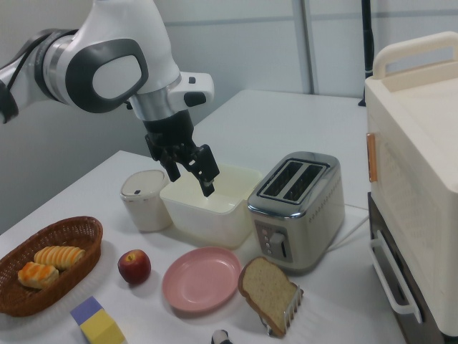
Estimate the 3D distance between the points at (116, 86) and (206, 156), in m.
0.19
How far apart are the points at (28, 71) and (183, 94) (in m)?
0.21
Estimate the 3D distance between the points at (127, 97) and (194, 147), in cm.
15.7
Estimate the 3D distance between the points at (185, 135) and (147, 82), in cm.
11.4
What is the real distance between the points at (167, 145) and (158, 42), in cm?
16.4
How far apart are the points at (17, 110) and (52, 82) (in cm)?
8.1
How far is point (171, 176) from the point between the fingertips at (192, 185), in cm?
4.6
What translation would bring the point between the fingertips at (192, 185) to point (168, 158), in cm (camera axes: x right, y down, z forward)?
-4.0, -4.9, -2.1
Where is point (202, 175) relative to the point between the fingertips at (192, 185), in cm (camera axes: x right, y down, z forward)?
2.2, -2.0, -6.6
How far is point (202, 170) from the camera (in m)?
0.70
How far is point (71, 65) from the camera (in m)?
0.53
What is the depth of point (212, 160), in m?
0.71
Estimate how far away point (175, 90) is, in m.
0.64
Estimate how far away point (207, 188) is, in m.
0.74
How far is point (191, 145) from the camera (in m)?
0.71
